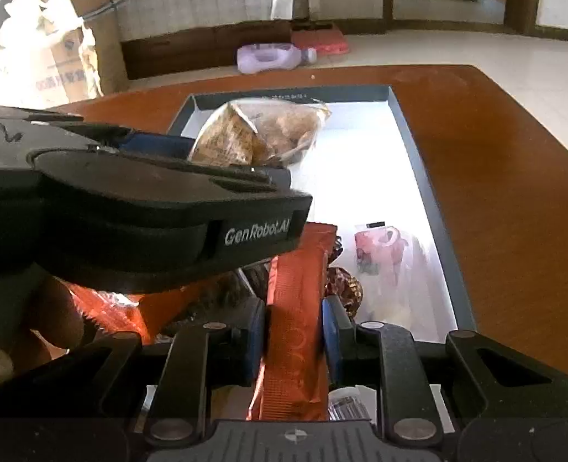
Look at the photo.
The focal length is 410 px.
1. Can you tell how far the pink packet at (379, 250) is from the camera (mm)?
approx. 217 mm
2. How far from the camera would you say the orange snack packet at (294, 327) is (mm)?
approx. 123 mm
3. Find the distance between the surface at (450, 24) and the camera. [mm]
approx. 2124 mm
4. Let me know the depth of the surface at (410, 236). [mm]
approx. 228 mm
5. i need the depth for the surface at (532, 193)
[mm]
approx. 256 mm
6. Give me the depth of the surface at (417, 92). [mm]
approx. 380 mm
7. Does the surface at (246, 366) lie beyond 70 mm of the camera? True or false?
true
